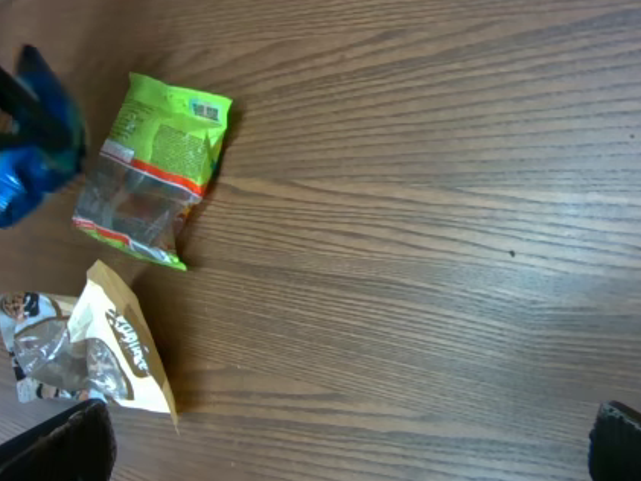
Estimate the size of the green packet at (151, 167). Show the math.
Physical size ≈ 15.5 cm
Edges: (126, 250), (176, 87)
Apparent size = √((176 − 126)² + (250 − 87)²) = 170 px
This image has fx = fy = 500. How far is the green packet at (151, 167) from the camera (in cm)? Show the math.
Depth = focal length × physical size / apparent size = 500 × 15.5 / 170 = 45.6 cm
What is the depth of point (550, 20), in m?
0.334
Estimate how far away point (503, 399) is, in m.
0.334
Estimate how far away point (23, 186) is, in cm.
37.7
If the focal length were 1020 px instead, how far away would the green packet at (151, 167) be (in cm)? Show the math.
Depth = focal length × physical size / apparent size = 1020 × 15.5 / 170 = 93.0 cm
